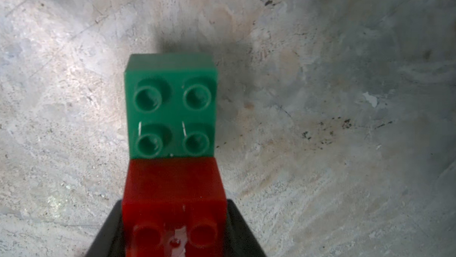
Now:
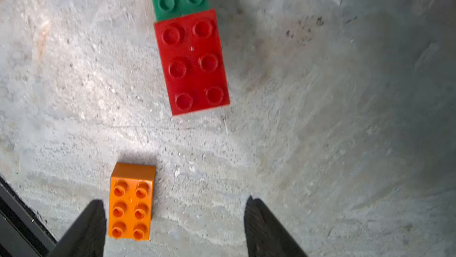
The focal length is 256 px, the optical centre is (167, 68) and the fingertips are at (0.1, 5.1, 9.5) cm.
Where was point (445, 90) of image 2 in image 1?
out of view
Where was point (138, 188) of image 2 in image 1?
out of view
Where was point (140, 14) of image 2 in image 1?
[109, 99]
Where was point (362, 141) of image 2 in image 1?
[361, 243]
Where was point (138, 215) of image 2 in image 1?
out of view
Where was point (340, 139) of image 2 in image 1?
[338, 241]
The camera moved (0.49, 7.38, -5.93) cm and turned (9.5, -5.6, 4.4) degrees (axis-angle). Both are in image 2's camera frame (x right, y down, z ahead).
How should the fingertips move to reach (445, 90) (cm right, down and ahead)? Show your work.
Match in image 1: out of view, so can't triangulate
Depth ≈ 19.2 cm
Right of the camera ≈ 20.9 cm
Down from the camera ≈ 1.5 cm
From the fingertips = (right, down, depth) − fingertips = (20.9, 1.5, 19.2) − (0.1, 5.1, 9.5) = (20.8, -3.6, 9.7) cm
Between the fingers? no
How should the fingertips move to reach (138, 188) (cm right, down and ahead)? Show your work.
Match in image 1: out of view, so can't triangulate
Depth ≈ 18.7 cm
Right of the camera ≈ -2.1 cm
Down from the camera ≈ 8.1 cm
From the fingertips = (right, down, depth) − fingertips = (-2.1, 8.1, 18.7) − (0.1, 5.1, 9.5) = (-2.2, 3.0, 9.2) cm
Between the fingers? no
